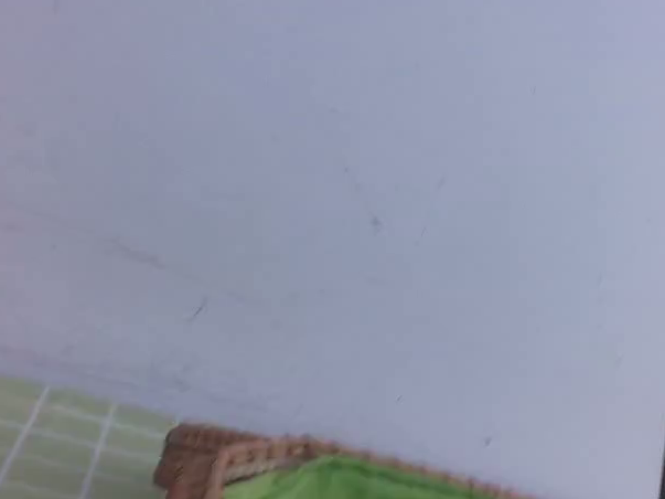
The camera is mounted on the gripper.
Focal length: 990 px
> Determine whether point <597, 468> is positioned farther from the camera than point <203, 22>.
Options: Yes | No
Yes
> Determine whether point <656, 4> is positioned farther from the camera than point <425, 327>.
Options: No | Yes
No
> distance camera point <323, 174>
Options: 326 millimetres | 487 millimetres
487 millimetres
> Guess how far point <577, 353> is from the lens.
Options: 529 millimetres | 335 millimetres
529 millimetres
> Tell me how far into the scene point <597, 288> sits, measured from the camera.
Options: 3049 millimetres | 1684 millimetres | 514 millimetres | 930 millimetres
514 millimetres
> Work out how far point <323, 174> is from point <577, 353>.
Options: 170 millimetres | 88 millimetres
170 millimetres
